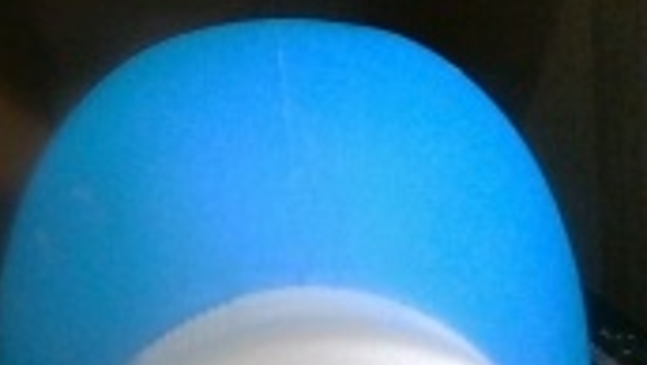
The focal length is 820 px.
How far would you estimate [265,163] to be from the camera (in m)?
0.071

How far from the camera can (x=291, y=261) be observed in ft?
0.222

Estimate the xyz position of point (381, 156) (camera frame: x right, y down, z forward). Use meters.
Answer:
(0.005, -0.002, 0.074)

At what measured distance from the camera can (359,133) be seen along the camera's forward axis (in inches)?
2.94

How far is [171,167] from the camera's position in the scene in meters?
0.072

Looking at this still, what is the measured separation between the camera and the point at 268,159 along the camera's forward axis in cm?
7.2

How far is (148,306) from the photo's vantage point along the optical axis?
0.067m

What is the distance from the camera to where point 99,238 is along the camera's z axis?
71mm

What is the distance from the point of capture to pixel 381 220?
0.072 meters

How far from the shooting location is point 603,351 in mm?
86
